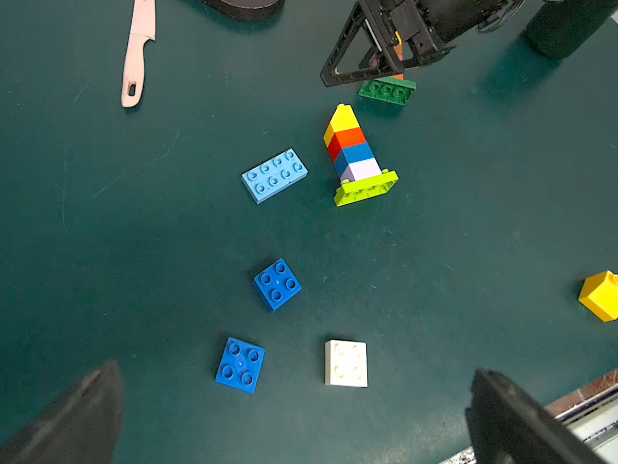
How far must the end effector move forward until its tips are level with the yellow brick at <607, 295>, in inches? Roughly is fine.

about 9 in

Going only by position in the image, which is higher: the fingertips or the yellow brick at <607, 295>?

the yellow brick at <607, 295>

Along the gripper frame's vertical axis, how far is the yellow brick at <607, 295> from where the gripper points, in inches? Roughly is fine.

7 in down

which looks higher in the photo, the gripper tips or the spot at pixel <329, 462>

the gripper tips

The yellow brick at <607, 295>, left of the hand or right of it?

right

